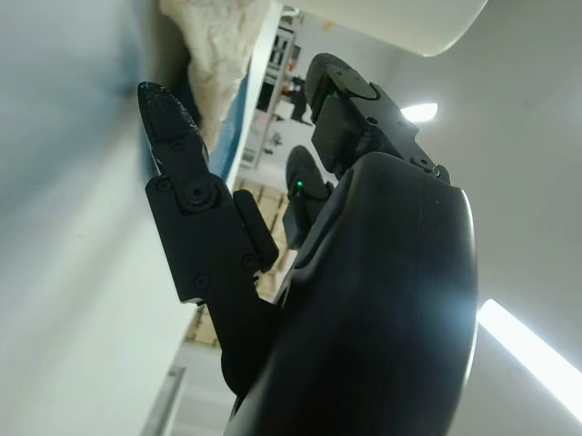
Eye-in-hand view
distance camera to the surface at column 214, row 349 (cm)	363
